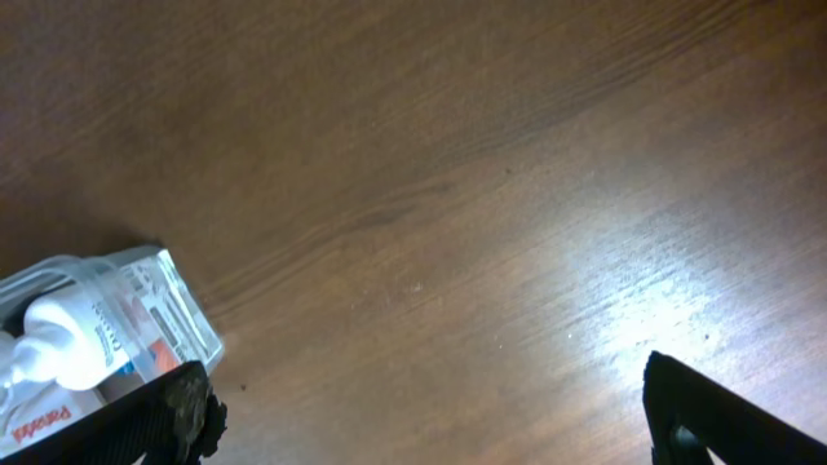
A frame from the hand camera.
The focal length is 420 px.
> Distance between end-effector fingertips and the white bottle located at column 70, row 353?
~25.3 cm.
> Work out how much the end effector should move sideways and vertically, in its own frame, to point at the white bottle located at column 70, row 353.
Left: 20.1 cm / down: 9.6 cm.
